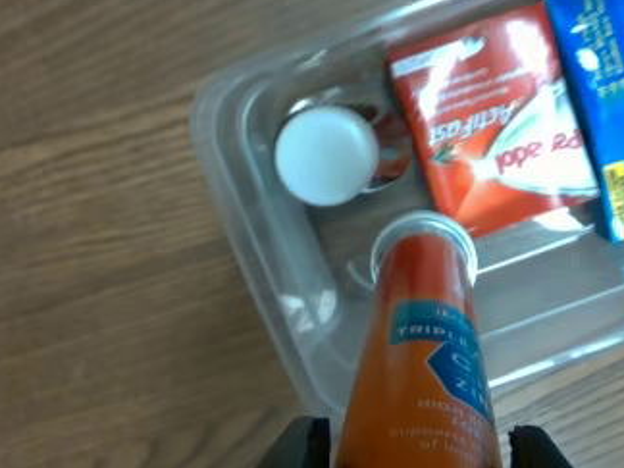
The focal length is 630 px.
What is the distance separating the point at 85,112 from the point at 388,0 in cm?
15.0

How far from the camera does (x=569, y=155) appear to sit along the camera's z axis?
0.836 feet

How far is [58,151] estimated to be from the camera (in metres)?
0.316

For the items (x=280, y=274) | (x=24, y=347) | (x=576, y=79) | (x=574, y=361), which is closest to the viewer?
(x=280, y=274)

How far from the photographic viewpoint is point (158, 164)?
312 millimetres

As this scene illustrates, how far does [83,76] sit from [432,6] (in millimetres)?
164

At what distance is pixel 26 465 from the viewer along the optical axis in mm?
351

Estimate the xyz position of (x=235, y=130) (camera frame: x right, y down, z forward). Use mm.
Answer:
(-24, -34, 209)

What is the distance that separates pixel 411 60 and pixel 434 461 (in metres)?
0.208

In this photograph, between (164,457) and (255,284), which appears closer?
(255,284)

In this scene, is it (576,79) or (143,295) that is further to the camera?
(143,295)

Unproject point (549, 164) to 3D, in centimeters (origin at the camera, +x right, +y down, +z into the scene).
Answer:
(10.2, -3.0, 25.8)

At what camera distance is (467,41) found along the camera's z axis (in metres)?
0.254

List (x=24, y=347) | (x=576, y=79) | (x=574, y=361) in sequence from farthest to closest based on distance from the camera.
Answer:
(x=24, y=347) → (x=574, y=361) → (x=576, y=79)

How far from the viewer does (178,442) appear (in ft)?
1.117

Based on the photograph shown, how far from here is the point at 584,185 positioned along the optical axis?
25.6cm

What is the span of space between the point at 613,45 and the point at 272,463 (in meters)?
0.237

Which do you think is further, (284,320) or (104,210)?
(104,210)

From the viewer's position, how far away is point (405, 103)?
261 mm

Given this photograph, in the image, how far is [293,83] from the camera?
0.978 feet

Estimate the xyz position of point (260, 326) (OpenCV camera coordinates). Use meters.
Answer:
(-0.024, 0.046, 0.323)

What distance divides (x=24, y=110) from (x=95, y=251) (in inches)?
2.84

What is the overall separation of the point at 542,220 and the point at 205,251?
0.166m
